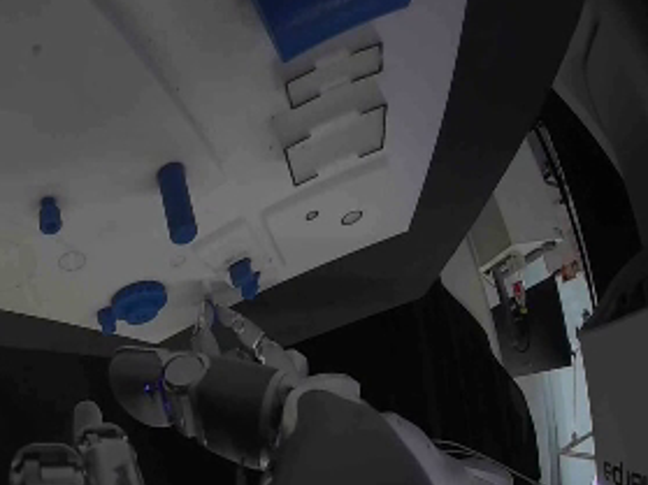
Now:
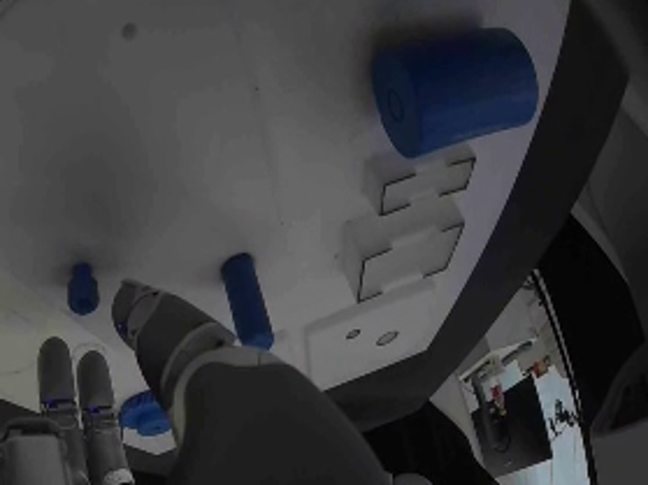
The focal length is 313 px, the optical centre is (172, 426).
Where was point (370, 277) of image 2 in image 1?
[299, 163]
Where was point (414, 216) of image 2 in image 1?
[329, 104]
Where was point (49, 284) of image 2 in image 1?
[26, 217]
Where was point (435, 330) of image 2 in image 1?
[411, 209]
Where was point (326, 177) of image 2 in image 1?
[235, 87]
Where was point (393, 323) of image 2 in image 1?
[353, 203]
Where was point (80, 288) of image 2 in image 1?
[47, 216]
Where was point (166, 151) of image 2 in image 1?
[86, 110]
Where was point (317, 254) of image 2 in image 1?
[249, 148]
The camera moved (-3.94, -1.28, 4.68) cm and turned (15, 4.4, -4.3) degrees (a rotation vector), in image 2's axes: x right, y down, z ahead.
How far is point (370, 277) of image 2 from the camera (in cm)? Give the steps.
Match in image 1: (299, 163)
Lens distortion: too large to triangulate
Estimated depth ≈ 15.4 cm
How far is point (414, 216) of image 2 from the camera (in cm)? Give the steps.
Match in image 1: (329, 104)
Lens distortion: too large to triangulate
Estimated depth ≈ 12.0 cm
